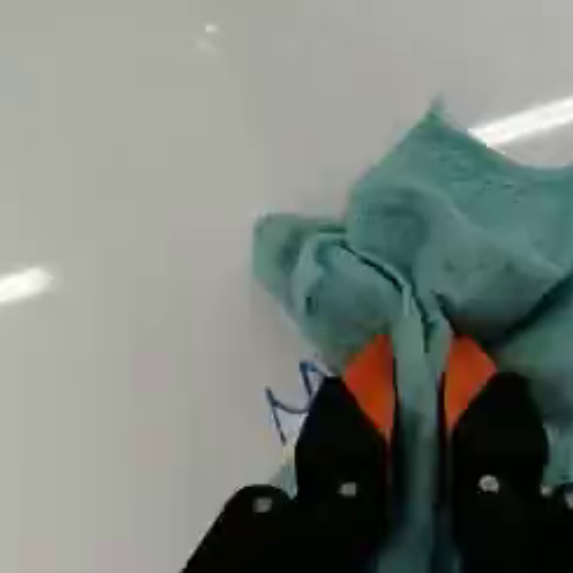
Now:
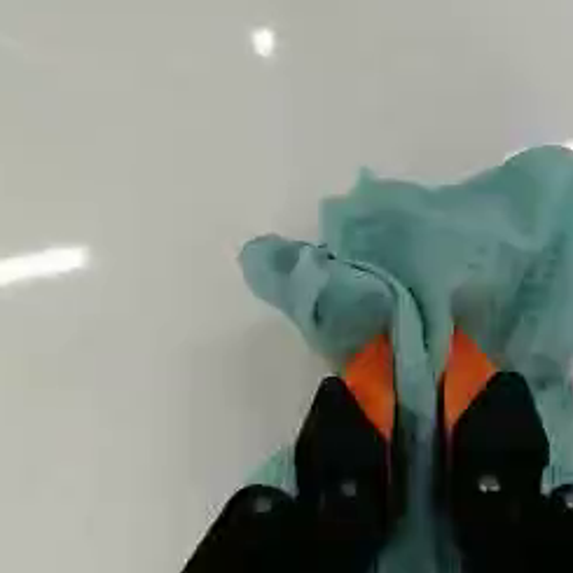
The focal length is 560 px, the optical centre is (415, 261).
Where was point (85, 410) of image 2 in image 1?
out of view
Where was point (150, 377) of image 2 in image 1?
out of view
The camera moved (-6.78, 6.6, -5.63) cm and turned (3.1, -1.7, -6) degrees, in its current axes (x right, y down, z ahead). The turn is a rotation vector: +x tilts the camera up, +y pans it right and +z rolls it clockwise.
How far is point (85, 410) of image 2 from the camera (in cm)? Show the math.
In image 1: out of view, so can't triangulate
Depth by eye ~ 23.9 cm
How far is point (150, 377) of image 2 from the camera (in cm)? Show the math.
In image 1: out of view, so can't triangulate
Depth by eye ~ 24.5 cm
